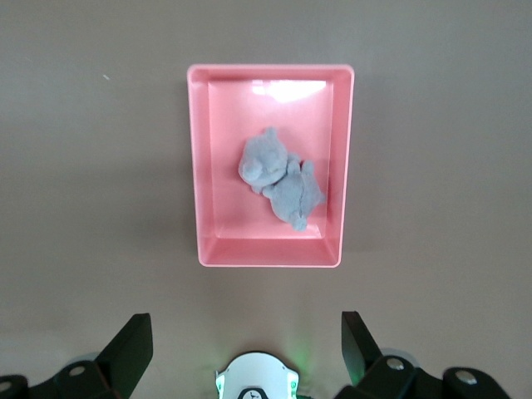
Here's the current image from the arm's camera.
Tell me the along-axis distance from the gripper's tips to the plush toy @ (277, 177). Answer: The plush toy @ (277, 177): 15.5 in.
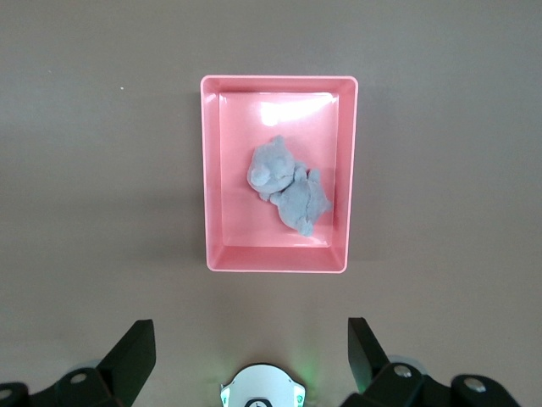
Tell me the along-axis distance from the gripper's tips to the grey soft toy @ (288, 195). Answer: The grey soft toy @ (288, 195): 16.8 in.
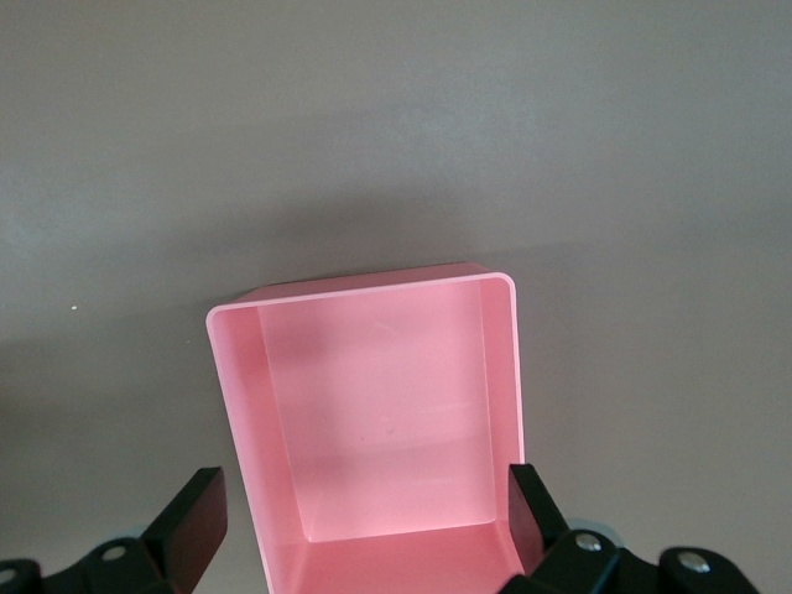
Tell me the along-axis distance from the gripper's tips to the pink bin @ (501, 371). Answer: The pink bin @ (501, 371): 10.2 in.
